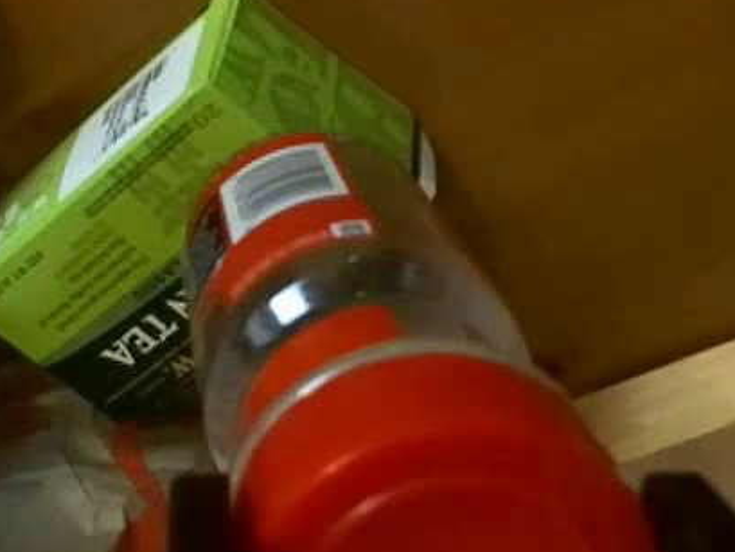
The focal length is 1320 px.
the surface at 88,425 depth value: 51.3 cm
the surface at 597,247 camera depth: 52.1 cm
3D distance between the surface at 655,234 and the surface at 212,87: 19.6 cm
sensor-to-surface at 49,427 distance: 51.4 cm
